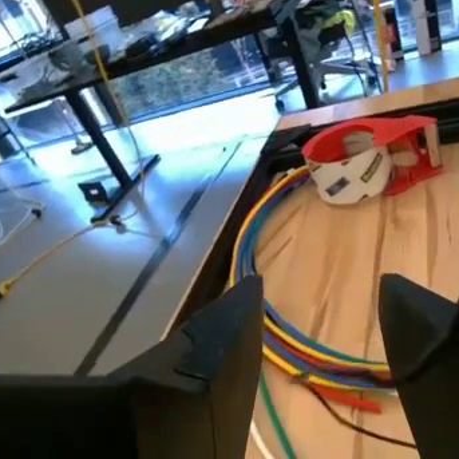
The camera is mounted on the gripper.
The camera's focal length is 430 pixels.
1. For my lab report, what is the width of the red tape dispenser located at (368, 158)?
8.1 cm
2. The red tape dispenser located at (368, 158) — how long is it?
12.8 cm
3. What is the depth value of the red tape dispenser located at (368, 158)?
42.0 cm
